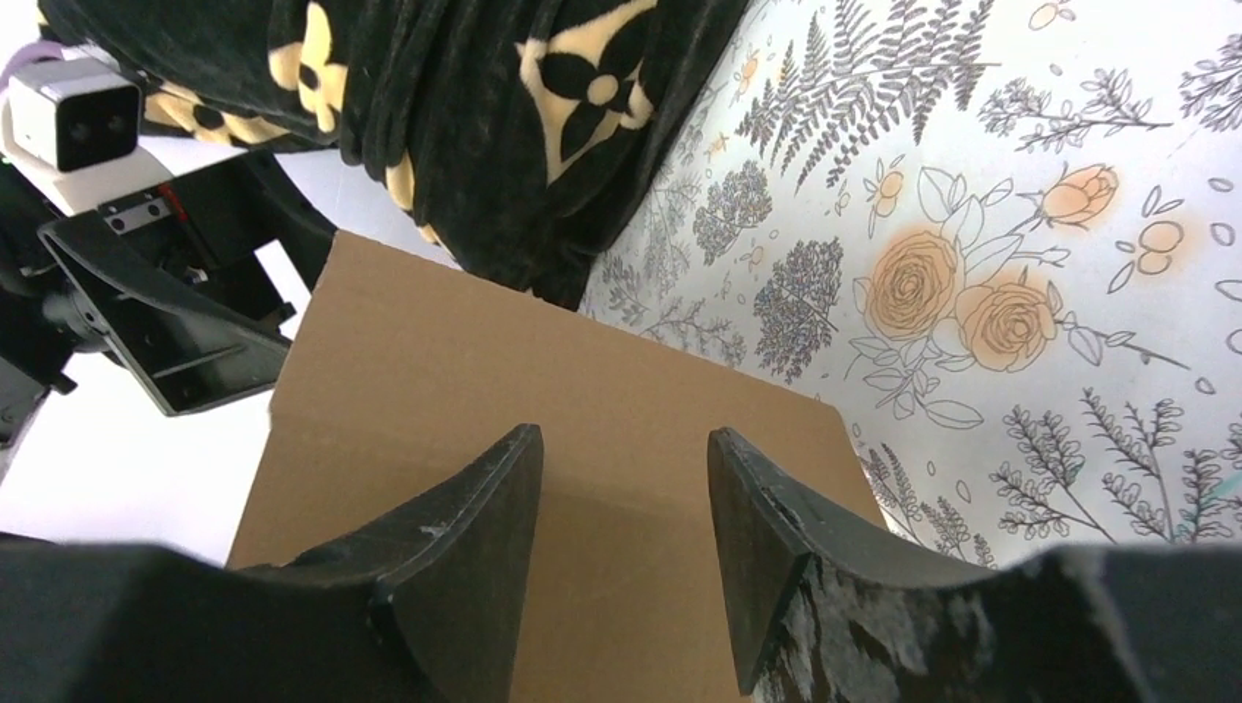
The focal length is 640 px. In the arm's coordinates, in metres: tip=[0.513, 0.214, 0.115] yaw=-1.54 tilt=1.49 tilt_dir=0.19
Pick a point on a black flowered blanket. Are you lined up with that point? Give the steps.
Black flowered blanket: at (503, 106)
Where the gripper would land, going straight down: (937, 499)
Gap right in the image ≈ -0.181 m
Gap up in the image ≈ 0.316 m
Image right, in the arm's axes = (cos(yaw), sin(yaw)) = (cos(-1.54), sin(-1.54)) = (0.031, -1.000)
Image up, in the arm's axes = (-sin(yaw), cos(yaw)) = (1.000, 0.031)
Move = gap right · image right + gap up · image up = -0.181 · (0.031, -1.000) + 0.316 · (1.000, 0.031) = (0.310, 0.191) m
Goal = tip + move = (0.513, 0.214) + (0.310, 0.191) = (0.823, 0.405) m
Length of the move = √(0.310² + 0.191²) = 0.364 m
Lined up (within 0.02 m)? 0.364 ≥ 0.02, so no
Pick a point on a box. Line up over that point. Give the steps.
Box: at (437, 359)
Where the gripper would land, going straight down: (937, 499)
Gap right in the image ≈ -0.027 m
Gap up in the image ≈ 0.024 m
Image right, in the arm's axes = (cos(yaw), sin(yaw)) = (cos(-1.54), sin(-1.54)) = (0.031, -1.000)
Image up, in the arm's axes = (-sin(yaw), cos(yaw)) = (1.000, 0.031)
Move = gap right · image right + gap up · image up = -0.027 · (0.031, -1.000) + 0.024 · (1.000, 0.031) = (0.023, 0.028) m
Goal = tip + move = (0.513, 0.214) + (0.023, 0.028) = (0.536, 0.242) m
Length of the move = √(0.023² + 0.028²) = 0.036 m
Lined up already (within 0.02 m)? 0.036 ≥ 0.02, so no
